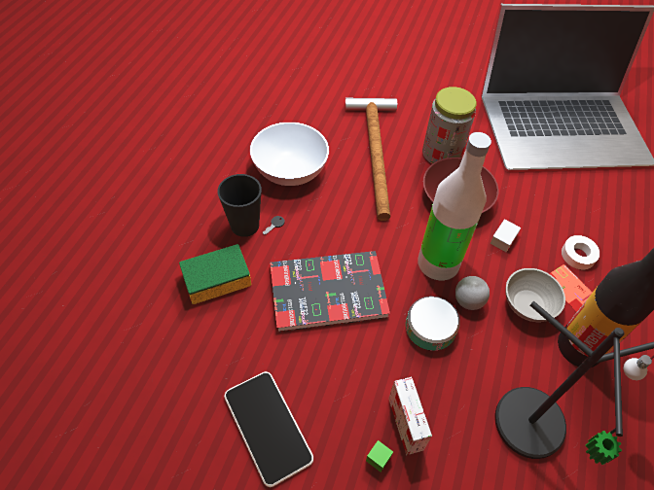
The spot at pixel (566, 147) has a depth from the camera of 115.6 cm.
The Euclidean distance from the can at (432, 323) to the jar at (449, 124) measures 38.1 cm.
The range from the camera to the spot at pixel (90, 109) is 119.4 cm.
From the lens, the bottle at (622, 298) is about 73.2 cm away.
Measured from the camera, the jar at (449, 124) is 103.1 cm away.
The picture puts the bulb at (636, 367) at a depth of 69.9 cm.
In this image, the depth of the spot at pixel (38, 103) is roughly 119.9 cm.
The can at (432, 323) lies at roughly 88.6 cm from the camera.
